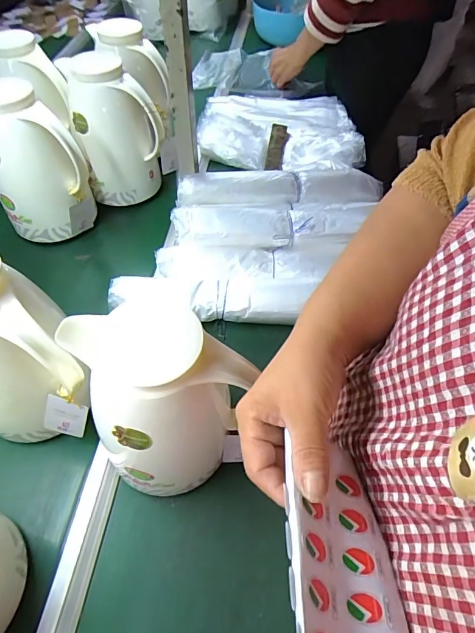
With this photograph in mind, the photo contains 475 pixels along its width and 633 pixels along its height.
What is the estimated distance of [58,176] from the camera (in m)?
0.675

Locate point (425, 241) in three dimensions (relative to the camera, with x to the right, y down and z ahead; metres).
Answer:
(0.146, -0.058, 0.303)

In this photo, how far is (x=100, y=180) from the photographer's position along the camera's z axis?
0.778 metres

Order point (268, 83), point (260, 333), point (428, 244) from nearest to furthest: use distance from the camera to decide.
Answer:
point (428, 244) → point (260, 333) → point (268, 83)

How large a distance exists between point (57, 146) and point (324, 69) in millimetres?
850

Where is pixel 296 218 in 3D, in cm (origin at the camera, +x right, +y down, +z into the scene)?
(10.2, -16.9, 67.6)

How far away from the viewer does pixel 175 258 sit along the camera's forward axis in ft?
2.155

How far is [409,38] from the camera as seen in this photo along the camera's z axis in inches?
42.61

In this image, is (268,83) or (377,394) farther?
(268,83)

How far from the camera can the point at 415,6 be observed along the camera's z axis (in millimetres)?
973

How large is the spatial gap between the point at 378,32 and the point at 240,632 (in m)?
1.271

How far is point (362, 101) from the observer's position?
1313 mm

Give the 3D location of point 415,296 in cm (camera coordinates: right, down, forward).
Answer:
(11.5, -1.3, 25.3)

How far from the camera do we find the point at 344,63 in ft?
3.634

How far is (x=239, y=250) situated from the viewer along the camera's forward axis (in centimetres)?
67.9

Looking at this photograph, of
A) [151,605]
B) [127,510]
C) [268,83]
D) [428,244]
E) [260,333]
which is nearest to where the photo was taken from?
[428,244]

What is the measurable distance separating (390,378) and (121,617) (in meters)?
0.396

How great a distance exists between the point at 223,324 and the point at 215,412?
0.772 feet

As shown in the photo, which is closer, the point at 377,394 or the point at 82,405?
the point at 377,394

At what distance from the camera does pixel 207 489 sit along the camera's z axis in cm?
49.7

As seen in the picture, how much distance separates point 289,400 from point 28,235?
2.245 feet

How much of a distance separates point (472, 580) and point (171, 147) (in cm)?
77.9
